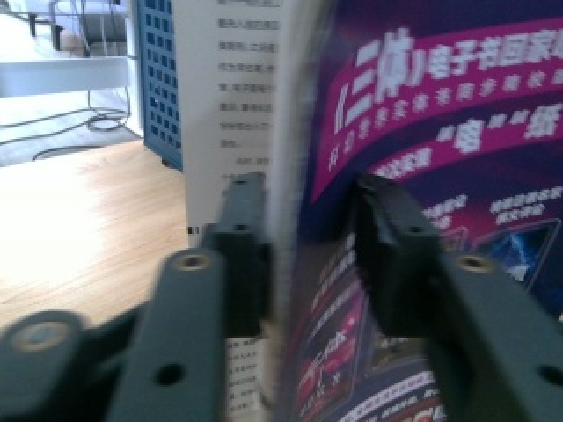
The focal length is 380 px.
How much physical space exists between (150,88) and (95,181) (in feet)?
0.426

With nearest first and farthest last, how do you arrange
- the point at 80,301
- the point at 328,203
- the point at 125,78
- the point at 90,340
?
the point at 90,340 < the point at 328,203 < the point at 80,301 < the point at 125,78

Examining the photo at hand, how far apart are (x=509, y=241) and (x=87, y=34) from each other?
2860 millimetres

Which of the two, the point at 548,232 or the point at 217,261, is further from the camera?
the point at 548,232

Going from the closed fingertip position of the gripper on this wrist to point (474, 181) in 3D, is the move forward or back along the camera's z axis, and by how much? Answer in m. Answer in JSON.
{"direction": "forward", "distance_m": 0.027}

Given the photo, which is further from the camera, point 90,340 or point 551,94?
point 551,94

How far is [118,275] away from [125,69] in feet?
6.194

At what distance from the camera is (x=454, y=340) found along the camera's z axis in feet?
0.220

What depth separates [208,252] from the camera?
3.11 inches

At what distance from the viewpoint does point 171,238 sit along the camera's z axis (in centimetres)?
34.9

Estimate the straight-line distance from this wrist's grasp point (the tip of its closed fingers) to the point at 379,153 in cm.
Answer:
3.1

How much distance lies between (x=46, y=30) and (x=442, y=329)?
10.798 feet

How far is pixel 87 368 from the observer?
0.202ft

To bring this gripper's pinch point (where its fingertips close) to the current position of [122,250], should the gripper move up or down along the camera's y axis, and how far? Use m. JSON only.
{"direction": "down", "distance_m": 0.026}

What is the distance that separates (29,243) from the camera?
320mm

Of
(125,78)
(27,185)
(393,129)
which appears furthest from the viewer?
(125,78)

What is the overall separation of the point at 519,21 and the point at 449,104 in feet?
0.103

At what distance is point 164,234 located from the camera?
35.3cm

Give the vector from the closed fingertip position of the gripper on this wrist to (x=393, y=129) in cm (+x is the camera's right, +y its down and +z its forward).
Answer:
(2.3, -3.2, 0.2)

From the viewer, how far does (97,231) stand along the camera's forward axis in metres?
0.344

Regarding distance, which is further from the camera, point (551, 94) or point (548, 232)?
point (548, 232)

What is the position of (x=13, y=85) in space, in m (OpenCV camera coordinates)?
(-1.102, -0.518, 1.573)

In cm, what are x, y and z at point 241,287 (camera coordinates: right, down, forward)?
(-0.9, 1.7, 8.4)

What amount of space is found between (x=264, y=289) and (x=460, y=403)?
0.044 meters

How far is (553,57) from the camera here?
0.124m

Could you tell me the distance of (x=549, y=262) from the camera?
17.5 centimetres

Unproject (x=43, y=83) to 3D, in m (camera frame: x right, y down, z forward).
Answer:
(-1.030, -0.552, 1.653)
